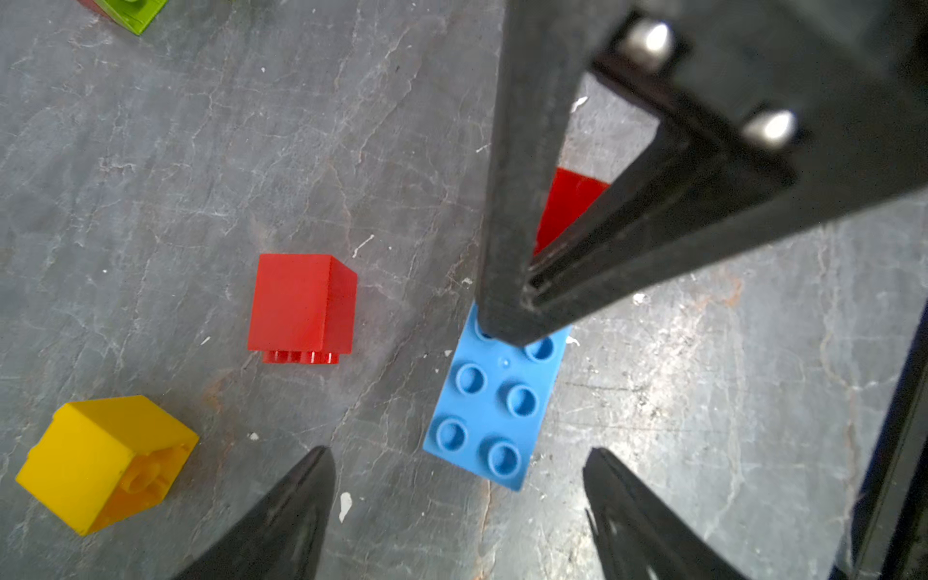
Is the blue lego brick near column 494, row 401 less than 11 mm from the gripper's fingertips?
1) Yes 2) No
2
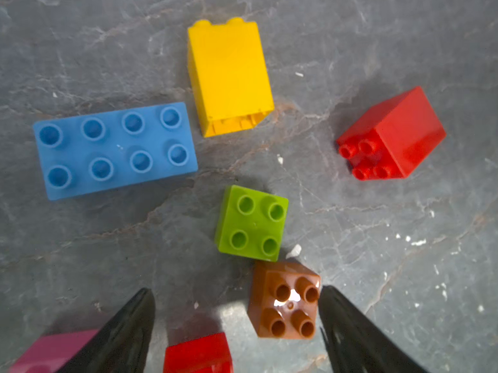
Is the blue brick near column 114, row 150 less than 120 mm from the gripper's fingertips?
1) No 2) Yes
2
